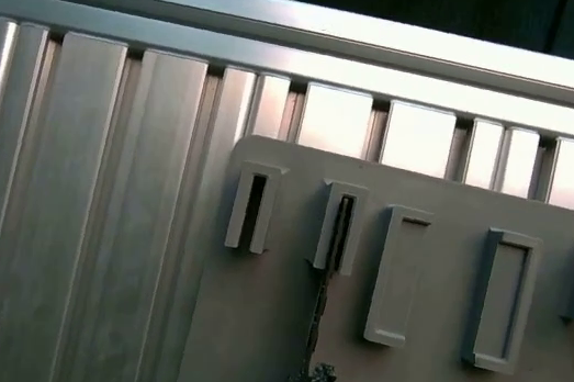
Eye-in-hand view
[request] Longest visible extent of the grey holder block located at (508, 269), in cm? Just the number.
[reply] 5.9
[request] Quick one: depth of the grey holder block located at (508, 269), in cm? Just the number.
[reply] 18.4
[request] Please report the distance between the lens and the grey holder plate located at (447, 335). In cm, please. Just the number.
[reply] 19.3
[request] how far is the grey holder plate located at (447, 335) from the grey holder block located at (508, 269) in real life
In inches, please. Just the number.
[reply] 1.5
